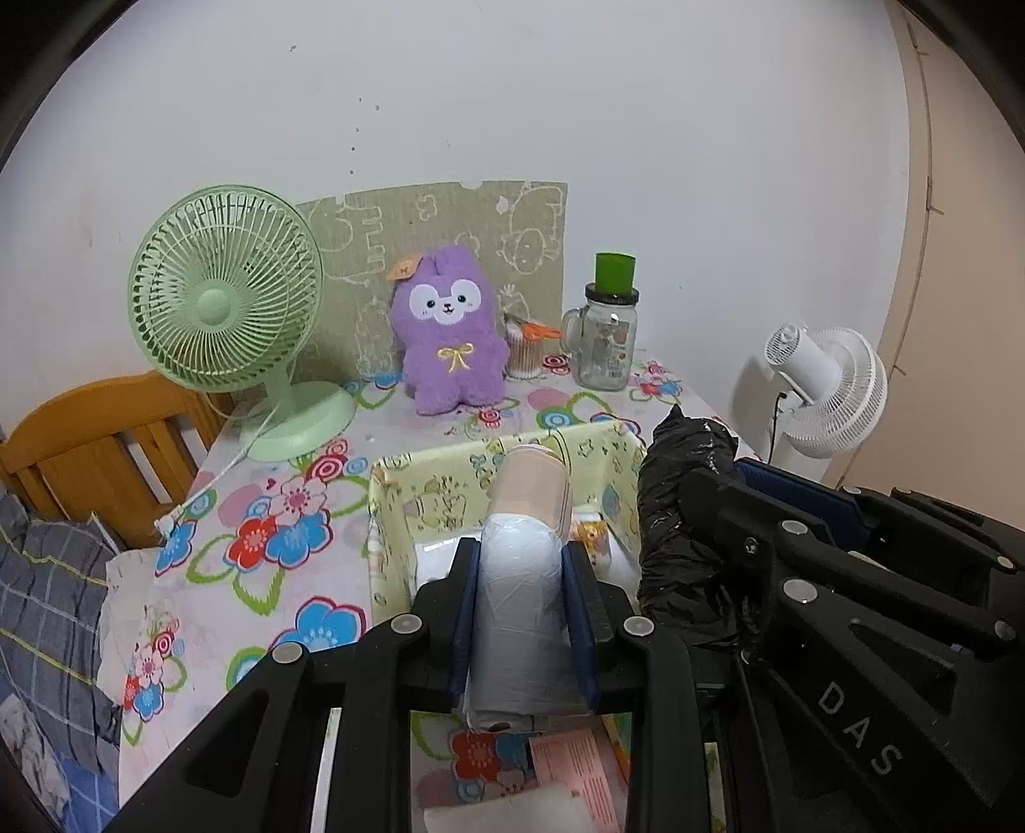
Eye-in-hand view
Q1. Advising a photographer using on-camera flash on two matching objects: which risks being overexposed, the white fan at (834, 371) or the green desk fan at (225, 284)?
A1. the green desk fan

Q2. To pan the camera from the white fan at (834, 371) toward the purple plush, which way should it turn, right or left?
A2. left

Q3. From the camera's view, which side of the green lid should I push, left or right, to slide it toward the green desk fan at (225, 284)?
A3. right

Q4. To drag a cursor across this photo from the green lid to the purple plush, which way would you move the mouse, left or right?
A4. left

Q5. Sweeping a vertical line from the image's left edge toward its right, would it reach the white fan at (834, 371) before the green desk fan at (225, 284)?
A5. no

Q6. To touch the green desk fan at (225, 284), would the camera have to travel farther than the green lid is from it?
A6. no

